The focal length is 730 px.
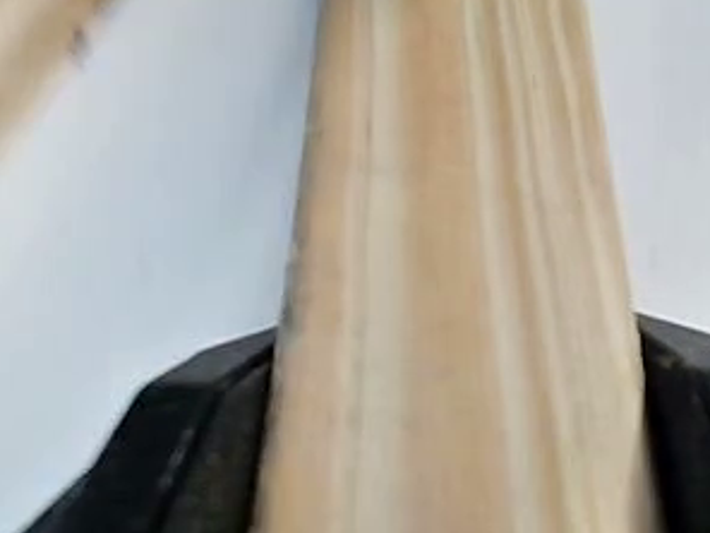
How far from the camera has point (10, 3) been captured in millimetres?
138

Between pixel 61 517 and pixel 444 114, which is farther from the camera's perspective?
pixel 444 114

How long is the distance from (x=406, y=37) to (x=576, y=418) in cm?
5.9

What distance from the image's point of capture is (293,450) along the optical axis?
7.7 cm

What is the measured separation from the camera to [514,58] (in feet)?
0.332

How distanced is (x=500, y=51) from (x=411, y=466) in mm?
60

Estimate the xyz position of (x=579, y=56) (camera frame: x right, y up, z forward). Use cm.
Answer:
(3.2, 3.0, 10.1)

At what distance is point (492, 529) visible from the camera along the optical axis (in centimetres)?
7.1

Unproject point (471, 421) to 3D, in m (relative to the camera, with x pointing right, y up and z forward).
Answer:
(0.012, -0.017, 0.077)

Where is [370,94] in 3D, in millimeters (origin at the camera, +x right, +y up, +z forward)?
(2, 23, 100)

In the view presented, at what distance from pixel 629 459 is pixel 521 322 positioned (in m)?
0.019

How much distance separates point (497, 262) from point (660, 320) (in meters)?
0.022

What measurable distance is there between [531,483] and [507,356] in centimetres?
1.4

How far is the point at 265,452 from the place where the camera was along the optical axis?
0.079m

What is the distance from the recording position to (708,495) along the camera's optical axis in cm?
6.4

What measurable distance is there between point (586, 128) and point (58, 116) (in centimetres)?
10.1

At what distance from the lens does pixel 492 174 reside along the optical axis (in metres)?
0.093

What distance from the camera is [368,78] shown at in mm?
101

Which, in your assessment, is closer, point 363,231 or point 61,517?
point 61,517

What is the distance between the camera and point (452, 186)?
9.3 cm
